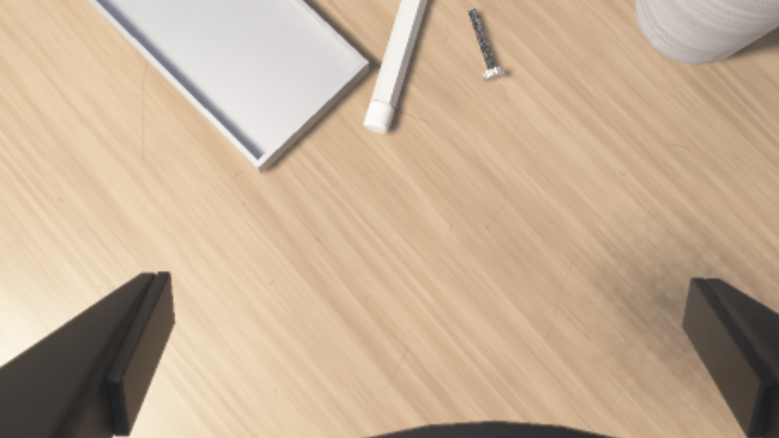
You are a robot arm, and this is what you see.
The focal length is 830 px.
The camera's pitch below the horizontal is 80 deg.
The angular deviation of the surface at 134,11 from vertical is 90 deg.
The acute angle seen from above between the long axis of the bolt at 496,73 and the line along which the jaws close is 73 deg.
